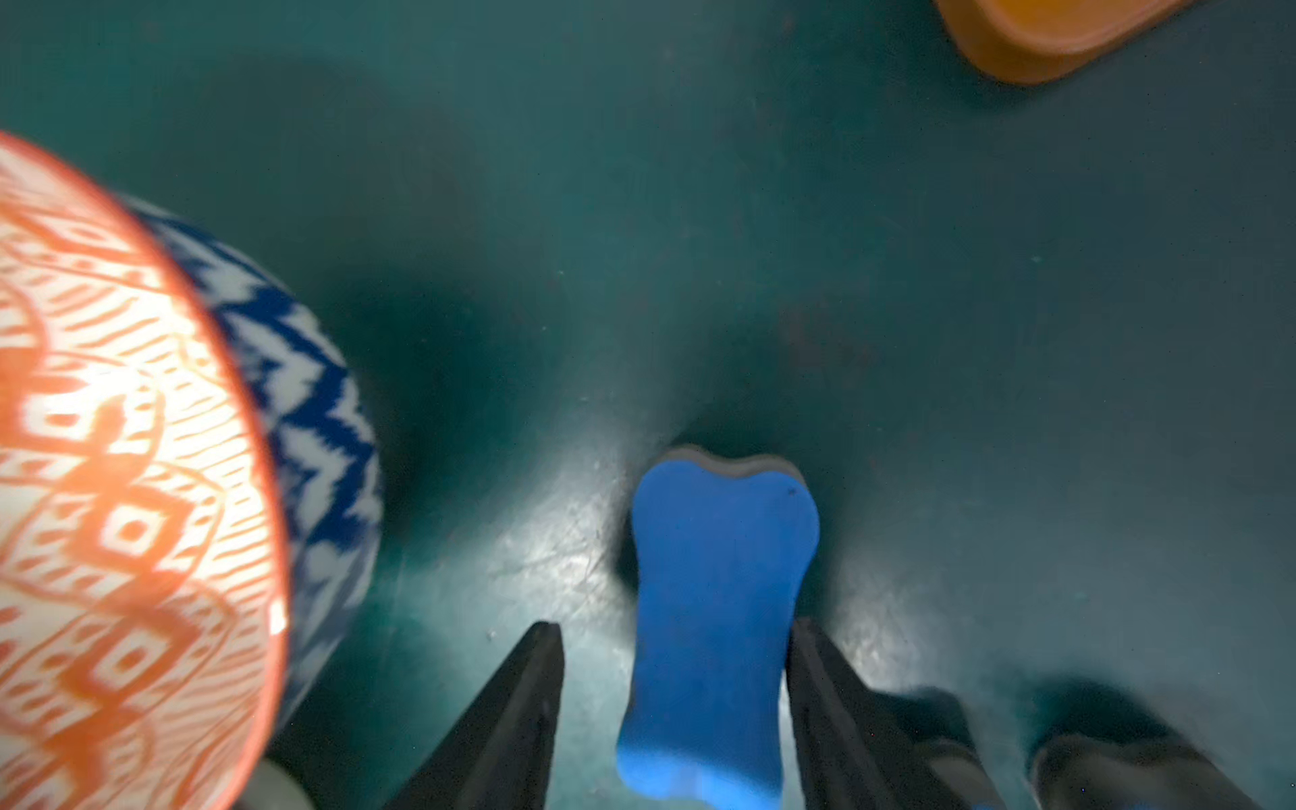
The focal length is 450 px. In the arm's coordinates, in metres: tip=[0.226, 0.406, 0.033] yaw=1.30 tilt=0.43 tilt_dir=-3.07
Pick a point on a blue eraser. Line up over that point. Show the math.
Blue eraser: pixel (722, 518)
Where the gripper would land: (680, 660)
Gap right in the image ≈ 0.008 m
Gap up in the image ≈ 0.028 m
Image right, in the arm's axes = (cos(yaw), sin(yaw)) = (cos(1.30), sin(1.30)) = (0.267, 0.964)
Image up, in the arm's axes = (-sin(yaw), cos(yaw)) = (-0.964, 0.267)
Move = gap right * image right + gap up * image up = 0.008 * (0.267, 0.964) + 0.028 * (-0.964, 0.267) = (-0.025, 0.015) m
Goal = tip + move = (0.226, 0.406) + (-0.025, 0.015) = (0.201, 0.421) m
Length of the move = sqrt((-0.025)^2 + 0.015^2) = 0.029 m
Lined up already (within 0.02 m)? 0.029 >= 0.02, so no
